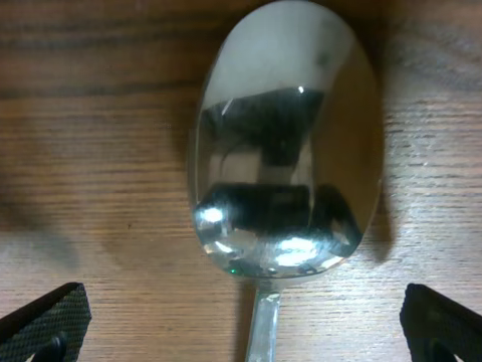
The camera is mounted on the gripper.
What's the distance from the claw tips to the spoon? Give it in inches. A rough figure will do. Don't use digits. two inches
